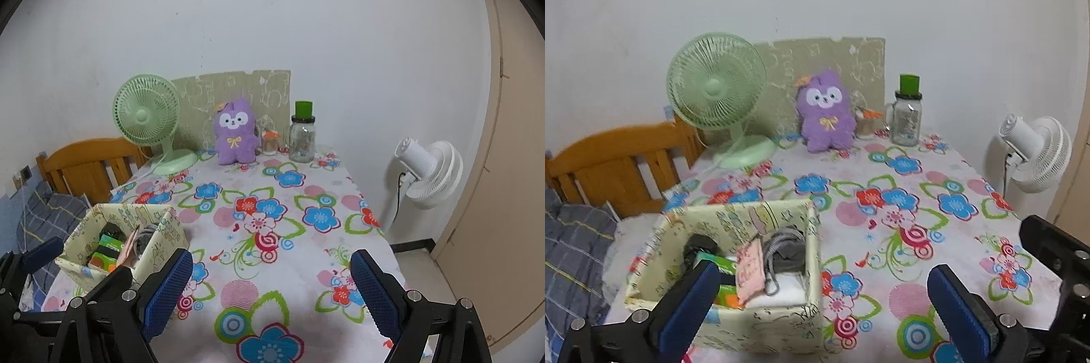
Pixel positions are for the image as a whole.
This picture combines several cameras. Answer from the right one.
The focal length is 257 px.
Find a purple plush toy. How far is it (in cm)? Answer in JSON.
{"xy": [826, 114], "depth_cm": 61.0}
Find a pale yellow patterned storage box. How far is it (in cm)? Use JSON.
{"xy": [761, 328], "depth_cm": 18.8}
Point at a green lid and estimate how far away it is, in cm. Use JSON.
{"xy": [909, 84], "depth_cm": 56.7}
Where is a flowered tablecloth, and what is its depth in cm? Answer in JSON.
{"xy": [903, 232], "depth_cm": 38.1}
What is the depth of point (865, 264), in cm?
33.7
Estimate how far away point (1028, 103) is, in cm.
72.0
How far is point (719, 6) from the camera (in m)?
0.521
